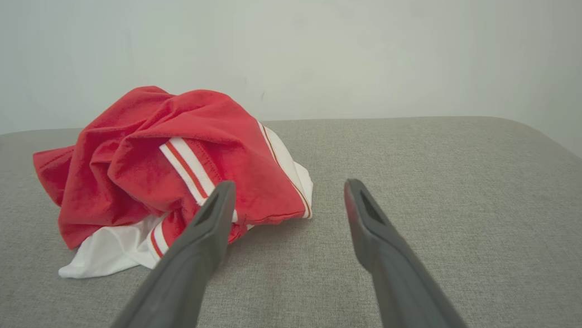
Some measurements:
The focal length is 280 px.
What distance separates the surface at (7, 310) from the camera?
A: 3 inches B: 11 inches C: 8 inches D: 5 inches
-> C
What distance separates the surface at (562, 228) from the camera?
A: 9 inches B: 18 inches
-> A
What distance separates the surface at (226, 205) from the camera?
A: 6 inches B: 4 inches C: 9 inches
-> B
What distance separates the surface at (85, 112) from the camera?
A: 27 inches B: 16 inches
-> A
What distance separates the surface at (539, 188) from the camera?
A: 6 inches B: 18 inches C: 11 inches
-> C
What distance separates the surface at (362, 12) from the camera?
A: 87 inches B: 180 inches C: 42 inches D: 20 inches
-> D
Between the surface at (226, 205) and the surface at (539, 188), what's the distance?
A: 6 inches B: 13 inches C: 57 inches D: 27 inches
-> B
